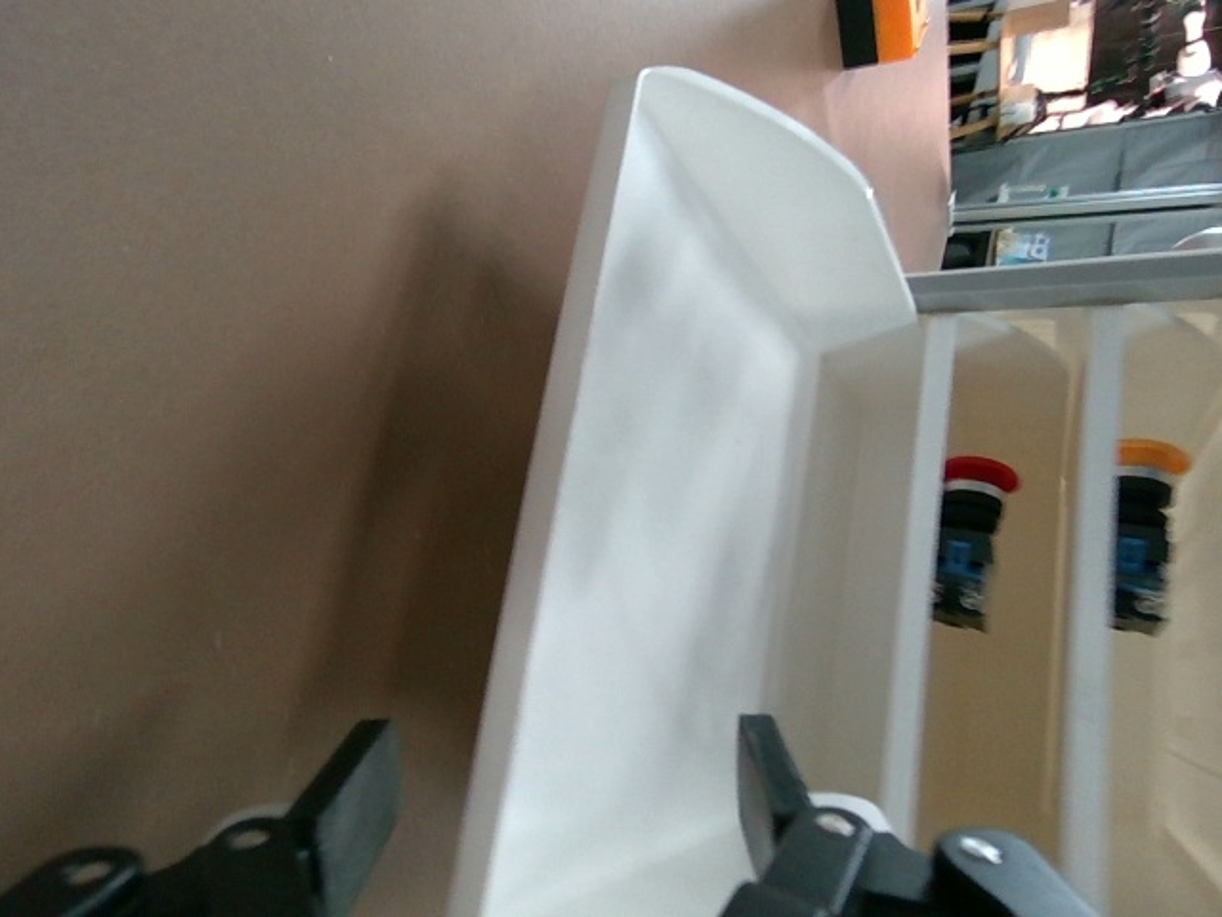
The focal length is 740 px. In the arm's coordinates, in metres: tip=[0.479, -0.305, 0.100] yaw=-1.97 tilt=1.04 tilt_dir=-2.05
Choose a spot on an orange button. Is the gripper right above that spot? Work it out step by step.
Orange button: at (1148, 535)
Going straight down, the gripper lands at: (263, 652)
Gap right in the picture ≈ 0.237 m
Gap up in the picture ≈ 0.008 m
Picture right, in the arm's axes = (cos(yaw), sin(yaw)) = (cos(-1.97), sin(-1.97)) = (-0.389, -0.921)
Picture up, in the arm's axes = (-sin(yaw), cos(yaw)) = (0.921, -0.389)
Move = gap right · picture right + gap up · picture up = 0.237 · (-0.389, -0.921) + 0.008 · (0.921, -0.389) = (-0.085, -0.221) m
Goal = tip + move = (0.479, -0.305) + (-0.085, -0.221) = (0.394, -0.526) m
Length of the move = √((-0.085)² + (-0.221)²) = 0.237 m
Lined up (within 0.02 m)? 0.237 ≥ 0.02, so no
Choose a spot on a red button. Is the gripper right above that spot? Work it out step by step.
Red button: at (974, 545)
Going straight down, the gripper lands at: (263, 652)
Gap right in the picture ≈ 0.235 m
Gap up in the picture ≈ -0.003 m
Picture right, in the arm's axes = (cos(yaw), sin(yaw)) = (cos(-1.97), sin(-1.97)) = (-0.389, -0.921)
Picture up, in the arm's axes = (-sin(yaw), cos(yaw)) = (0.921, -0.389)
Move = gap right · picture right + gap up · picture up = 0.235 · (-0.389, -0.921) + (-0.003) · (0.921, -0.389) = (-0.094, -0.215) m
Goal = tip + move = (0.479, -0.305) + (-0.094, -0.215) = (0.385, -0.520) m
Length of the move = √((-0.094)² + (-0.215)²) = 0.235 m
Lined up (within 0.02 m)? 0.235 ≥ 0.02, so no
